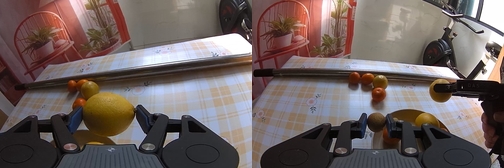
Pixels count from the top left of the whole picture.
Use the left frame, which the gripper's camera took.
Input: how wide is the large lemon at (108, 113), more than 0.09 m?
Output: no
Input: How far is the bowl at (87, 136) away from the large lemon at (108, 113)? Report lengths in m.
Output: Approximately 0.140 m.
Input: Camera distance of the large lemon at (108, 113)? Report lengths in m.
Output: 0.120 m, roughly.
